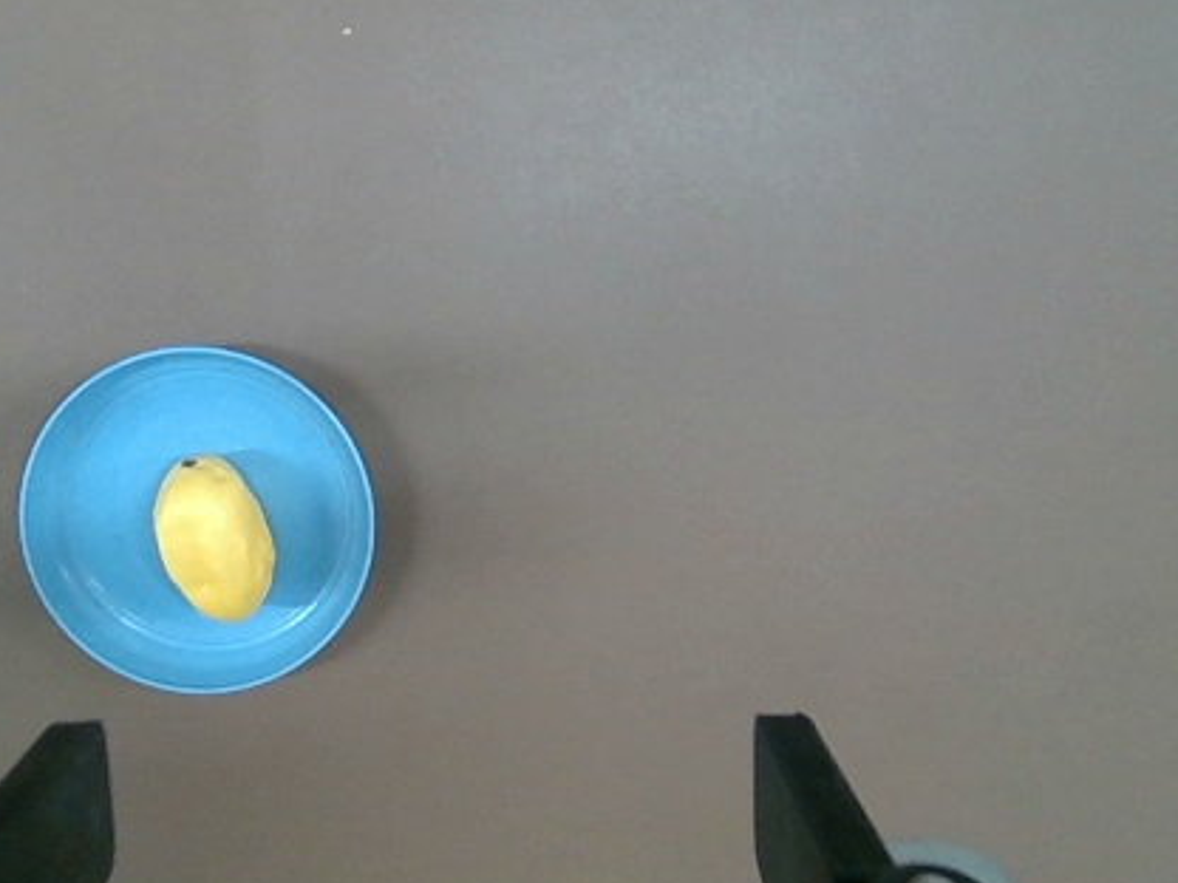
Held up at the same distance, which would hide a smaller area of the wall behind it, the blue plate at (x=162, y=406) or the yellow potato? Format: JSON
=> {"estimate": "the yellow potato"}
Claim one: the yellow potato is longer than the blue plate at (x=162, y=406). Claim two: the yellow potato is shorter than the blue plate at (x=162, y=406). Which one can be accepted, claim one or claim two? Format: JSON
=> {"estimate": "claim two"}
